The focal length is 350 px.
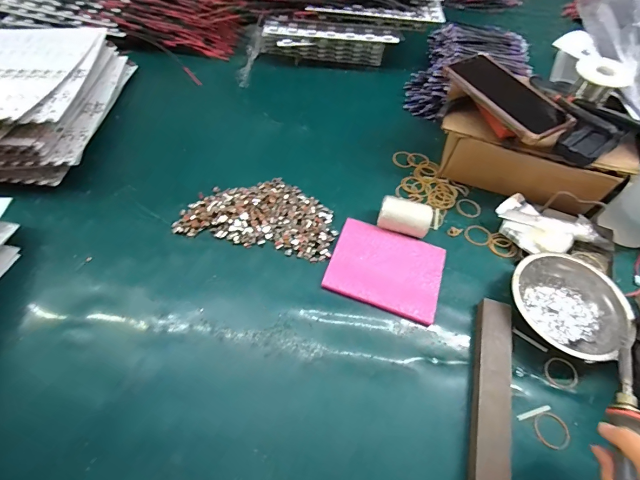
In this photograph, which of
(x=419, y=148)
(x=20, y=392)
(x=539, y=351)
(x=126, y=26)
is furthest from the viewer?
(x=126, y=26)

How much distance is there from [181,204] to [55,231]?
0.160 meters

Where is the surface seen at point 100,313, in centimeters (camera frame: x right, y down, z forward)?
(-24.7, 8.3, 38.9)

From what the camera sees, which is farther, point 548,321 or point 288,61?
point 288,61

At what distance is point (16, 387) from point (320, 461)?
30.9 cm

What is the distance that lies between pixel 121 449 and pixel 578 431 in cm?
44.6

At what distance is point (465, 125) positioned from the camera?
1.561 ft

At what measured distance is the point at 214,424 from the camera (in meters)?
0.337

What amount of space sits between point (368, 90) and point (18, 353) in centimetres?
65.7

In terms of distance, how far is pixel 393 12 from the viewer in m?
0.626

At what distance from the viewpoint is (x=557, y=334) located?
1.313 feet

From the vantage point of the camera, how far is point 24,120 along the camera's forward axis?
16.61 inches

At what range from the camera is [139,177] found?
1.597 feet

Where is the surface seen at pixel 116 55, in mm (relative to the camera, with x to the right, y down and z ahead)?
(-366, -331, 622)

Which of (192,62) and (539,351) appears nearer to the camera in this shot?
(539,351)

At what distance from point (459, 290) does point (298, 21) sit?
1.811 ft

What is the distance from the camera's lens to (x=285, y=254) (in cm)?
44.7

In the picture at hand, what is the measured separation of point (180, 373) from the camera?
0.364 meters

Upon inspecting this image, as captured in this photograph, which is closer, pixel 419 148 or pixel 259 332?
pixel 259 332

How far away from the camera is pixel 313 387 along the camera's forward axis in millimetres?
363

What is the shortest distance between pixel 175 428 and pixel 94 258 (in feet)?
0.774

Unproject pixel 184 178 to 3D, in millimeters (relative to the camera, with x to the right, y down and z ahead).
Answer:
(-194, -88, 492)

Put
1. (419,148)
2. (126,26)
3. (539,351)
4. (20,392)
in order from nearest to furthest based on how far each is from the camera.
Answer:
(20,392), (539,351), (419,148), (126,26)
